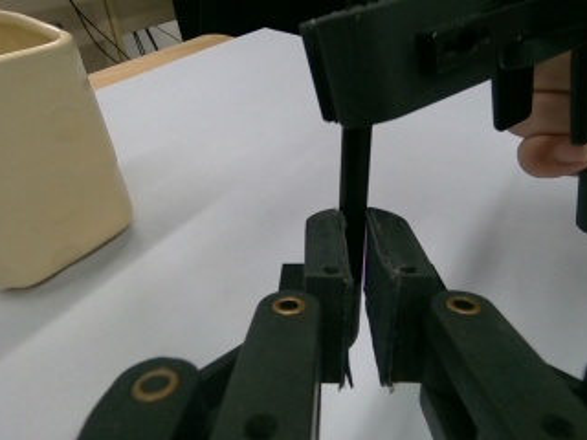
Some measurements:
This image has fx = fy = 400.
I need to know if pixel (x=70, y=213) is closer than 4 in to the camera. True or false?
false
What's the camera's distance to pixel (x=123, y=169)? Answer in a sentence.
Looking through the camera, pixel (x=123, y=169) is about 293 mm away.
